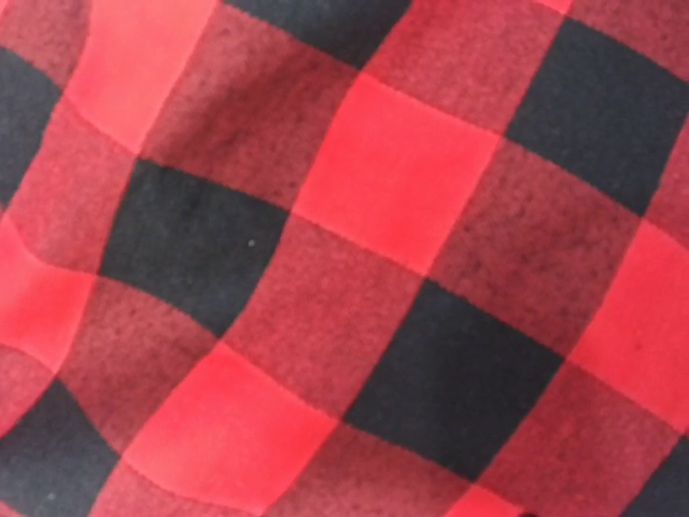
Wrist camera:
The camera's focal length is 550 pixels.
What depth does the camera see the spot at column 435, row 180 at? In inches, please.
Answer:
5.2 inches
How far from the camera would you say the spot at column 308, row 117 is? In inches, please.
Answer:
5.3 inches
What depth does the camera see the spot at column 474, row 45 at? In inches, please.
Answer:
5.1 inches
Let me know the depth of the spot at column 470, row 185. In inches, please.
Answer:
5.2 inches
